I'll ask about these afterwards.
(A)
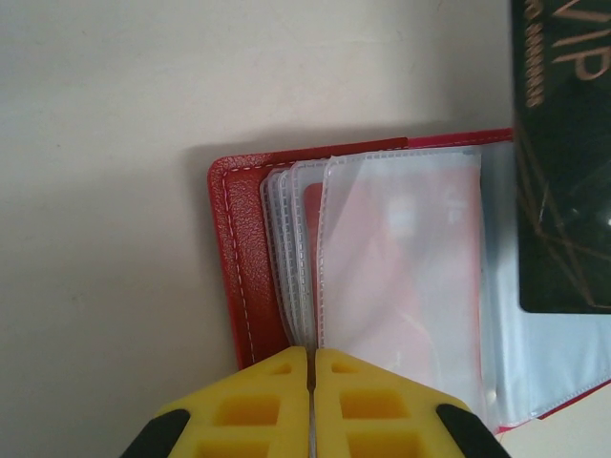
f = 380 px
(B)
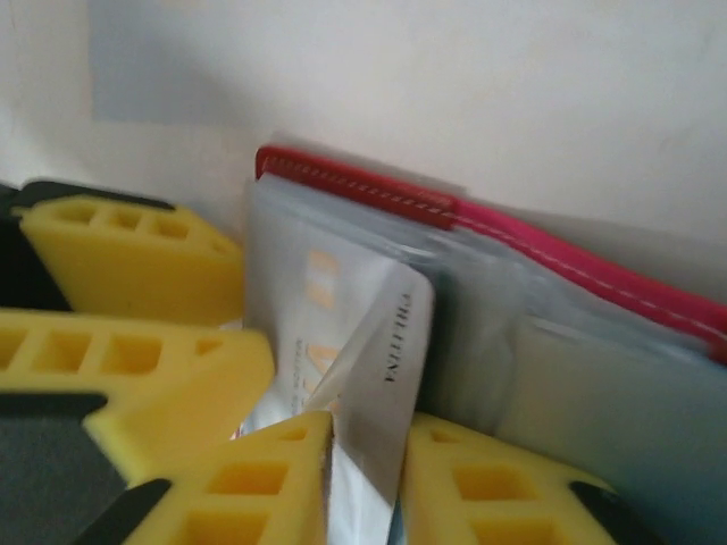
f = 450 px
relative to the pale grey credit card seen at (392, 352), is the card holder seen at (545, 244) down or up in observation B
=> up
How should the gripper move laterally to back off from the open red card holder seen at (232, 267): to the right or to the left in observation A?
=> right
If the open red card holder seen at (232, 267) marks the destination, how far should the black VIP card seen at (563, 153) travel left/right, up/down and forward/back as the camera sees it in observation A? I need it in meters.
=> left by 0.077 / down by 0.027 / forward by 0.003
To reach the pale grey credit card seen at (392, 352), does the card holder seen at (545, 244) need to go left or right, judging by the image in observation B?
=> left
